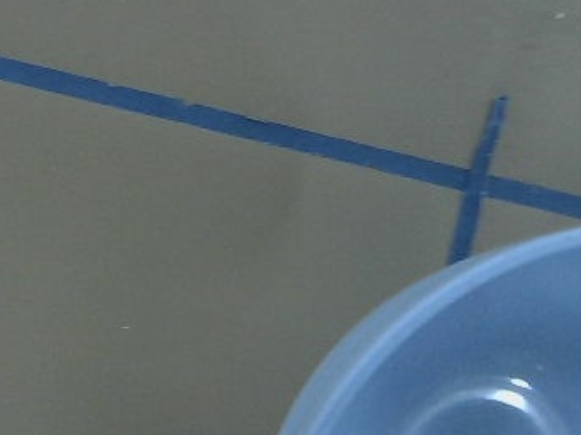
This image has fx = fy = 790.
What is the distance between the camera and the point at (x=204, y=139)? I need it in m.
About 0.331 meters from the camera.
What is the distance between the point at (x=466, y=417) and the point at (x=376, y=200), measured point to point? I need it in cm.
That's roughly 14.2 centimeters.
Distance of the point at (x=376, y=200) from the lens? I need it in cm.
The camera is 34.6 centimeters from the point at (x=376, y=200).
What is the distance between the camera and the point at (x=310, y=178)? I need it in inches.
13.4 inches from the camera.
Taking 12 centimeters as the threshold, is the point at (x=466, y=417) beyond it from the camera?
Yes
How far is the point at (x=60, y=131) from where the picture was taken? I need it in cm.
I'd say 32.0 centimeters.
